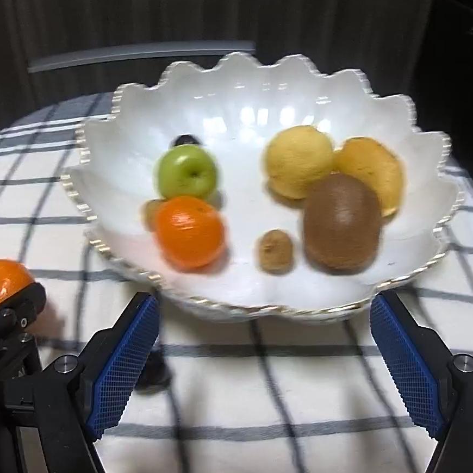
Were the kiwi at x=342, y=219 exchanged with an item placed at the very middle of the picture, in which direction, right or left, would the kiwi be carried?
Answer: left
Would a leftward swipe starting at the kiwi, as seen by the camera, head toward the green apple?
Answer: yes
